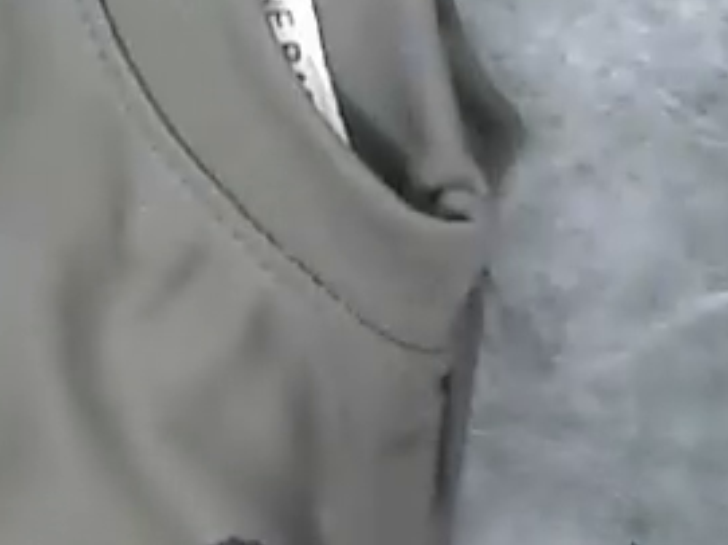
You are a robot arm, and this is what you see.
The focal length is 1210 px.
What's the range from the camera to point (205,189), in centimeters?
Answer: 18.8 centimeters or so.
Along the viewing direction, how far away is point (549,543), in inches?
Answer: The camera is 7.5 inches from point (549,543).
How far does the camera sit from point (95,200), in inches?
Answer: Looks like 7.4 inches.
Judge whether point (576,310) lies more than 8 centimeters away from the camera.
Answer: yes
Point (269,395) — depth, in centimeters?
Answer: It's about 18.7 centimeters away.
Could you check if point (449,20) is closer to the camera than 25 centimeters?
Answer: yes
